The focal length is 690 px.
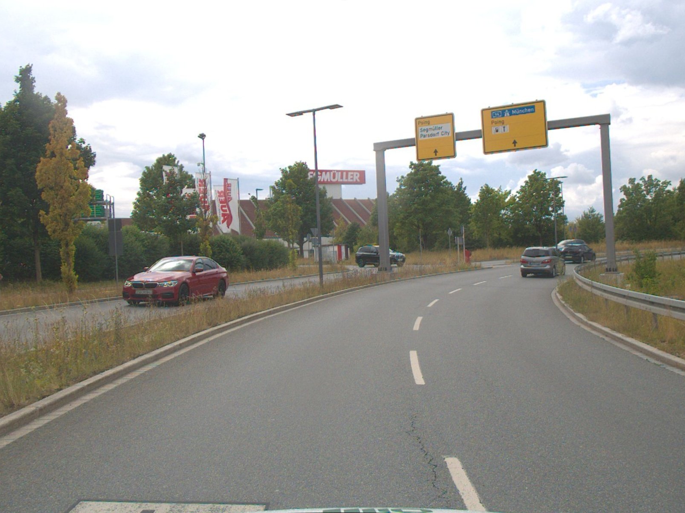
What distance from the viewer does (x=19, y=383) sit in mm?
6782

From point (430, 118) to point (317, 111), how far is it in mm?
8644

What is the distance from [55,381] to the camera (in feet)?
26.9

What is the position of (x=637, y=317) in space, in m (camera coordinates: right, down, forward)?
(5.91, 1.17, 13.88)

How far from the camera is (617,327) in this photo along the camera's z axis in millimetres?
13677

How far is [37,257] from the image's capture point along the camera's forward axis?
33.0 metres

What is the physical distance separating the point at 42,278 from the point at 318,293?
628 inches

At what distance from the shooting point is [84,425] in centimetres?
617

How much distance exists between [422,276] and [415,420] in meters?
30.8

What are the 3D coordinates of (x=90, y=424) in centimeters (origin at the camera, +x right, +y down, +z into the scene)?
(-225, 143, 618)

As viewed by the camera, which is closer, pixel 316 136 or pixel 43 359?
pixel 43 359

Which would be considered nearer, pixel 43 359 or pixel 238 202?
pixel 43 359

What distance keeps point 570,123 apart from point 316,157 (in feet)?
40.8

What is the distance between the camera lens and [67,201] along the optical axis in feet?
78.6

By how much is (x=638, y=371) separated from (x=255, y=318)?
8.85 meters

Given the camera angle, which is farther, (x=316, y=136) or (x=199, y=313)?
(x=316, y=136)

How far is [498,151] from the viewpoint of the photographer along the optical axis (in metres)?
32.6

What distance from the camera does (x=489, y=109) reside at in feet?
108

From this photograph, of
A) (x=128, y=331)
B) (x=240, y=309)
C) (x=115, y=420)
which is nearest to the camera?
(x=115, y=420)

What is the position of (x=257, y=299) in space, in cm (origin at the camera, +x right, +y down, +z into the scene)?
(-226, 111, 1848)

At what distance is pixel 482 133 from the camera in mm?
32967

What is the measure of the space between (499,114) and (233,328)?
2227cm

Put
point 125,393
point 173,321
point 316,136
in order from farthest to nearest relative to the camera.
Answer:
1. point 316,136
2. point 173,321
3. point 125,393
